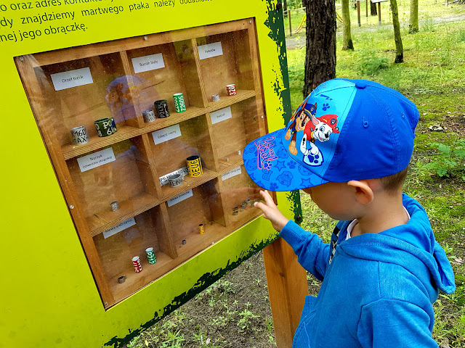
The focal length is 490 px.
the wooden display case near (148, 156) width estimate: 47 cm.
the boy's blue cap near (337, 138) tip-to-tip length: 23 cm.
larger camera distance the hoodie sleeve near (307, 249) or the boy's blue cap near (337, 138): The hoodie sleeve.
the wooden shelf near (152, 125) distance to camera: 78 cm.
